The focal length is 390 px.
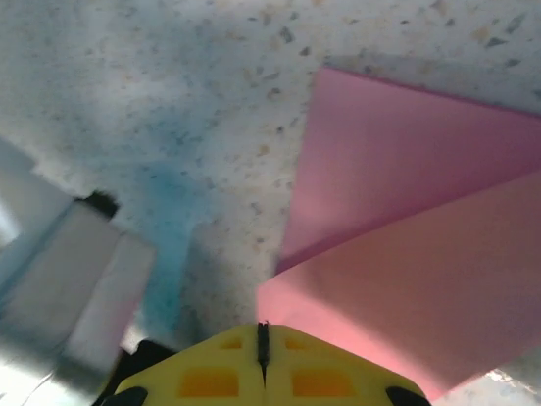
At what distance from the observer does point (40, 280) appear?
0.069 metres

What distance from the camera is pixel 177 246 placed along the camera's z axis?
15.8cm

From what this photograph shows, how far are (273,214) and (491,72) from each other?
0.068m

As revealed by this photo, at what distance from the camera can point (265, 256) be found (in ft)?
0.414

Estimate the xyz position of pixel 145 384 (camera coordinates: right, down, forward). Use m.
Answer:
(-0.021, 0.031, 0.063)

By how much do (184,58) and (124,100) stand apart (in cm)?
4.4

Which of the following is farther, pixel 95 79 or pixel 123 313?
pixel 95 79

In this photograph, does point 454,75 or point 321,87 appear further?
point 321,87

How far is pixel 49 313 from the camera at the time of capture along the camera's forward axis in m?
0.066

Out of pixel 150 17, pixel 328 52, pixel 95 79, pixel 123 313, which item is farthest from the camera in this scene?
pixel 95 79

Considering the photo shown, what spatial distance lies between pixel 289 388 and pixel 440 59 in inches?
2.77

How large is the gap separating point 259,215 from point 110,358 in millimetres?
66

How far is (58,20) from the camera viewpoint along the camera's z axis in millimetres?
181

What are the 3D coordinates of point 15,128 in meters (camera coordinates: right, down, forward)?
(-0.173, -0.050, 0.253)

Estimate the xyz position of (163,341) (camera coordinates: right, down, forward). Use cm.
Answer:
(-5.2, 6.7, 18.4)

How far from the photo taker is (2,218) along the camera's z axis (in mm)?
83

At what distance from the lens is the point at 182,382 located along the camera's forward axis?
0.069m

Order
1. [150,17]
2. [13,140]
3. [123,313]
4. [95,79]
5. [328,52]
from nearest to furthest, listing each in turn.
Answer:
[123,313]
[328,52]
[150,17]
[95,79]
[13,140]

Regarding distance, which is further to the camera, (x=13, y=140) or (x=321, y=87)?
(x=13, y=140)

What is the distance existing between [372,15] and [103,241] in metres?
0.079

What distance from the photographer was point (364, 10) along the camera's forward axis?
0.088 meters

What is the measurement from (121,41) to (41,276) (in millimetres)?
115

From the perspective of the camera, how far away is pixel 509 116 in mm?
74
